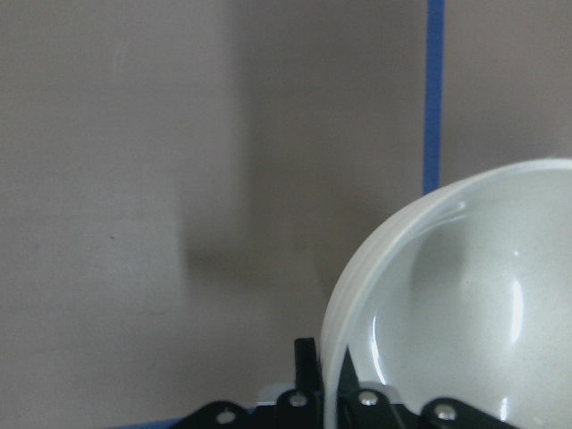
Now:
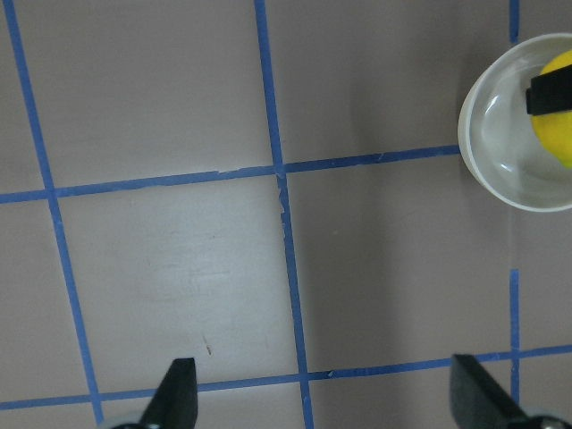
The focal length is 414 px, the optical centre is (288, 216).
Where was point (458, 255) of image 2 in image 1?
out of view
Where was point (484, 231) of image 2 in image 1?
out of view
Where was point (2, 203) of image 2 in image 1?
out of view
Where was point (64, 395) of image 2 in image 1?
out of view
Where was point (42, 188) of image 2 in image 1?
out of view
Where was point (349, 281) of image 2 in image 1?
out of view
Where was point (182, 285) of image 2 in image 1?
out of view
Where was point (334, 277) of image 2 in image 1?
out of view
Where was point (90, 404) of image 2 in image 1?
out of view
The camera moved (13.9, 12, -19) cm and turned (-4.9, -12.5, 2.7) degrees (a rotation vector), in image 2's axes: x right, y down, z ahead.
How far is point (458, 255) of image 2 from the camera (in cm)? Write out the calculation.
Same point in image 1: out of view, so can't triangulate
Depth by eye ≈ 44.9 cm
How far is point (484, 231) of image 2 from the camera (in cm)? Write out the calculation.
Same point in image 1: out of view, so can't triangulate
Depth by eye ≈ 44.4 cm
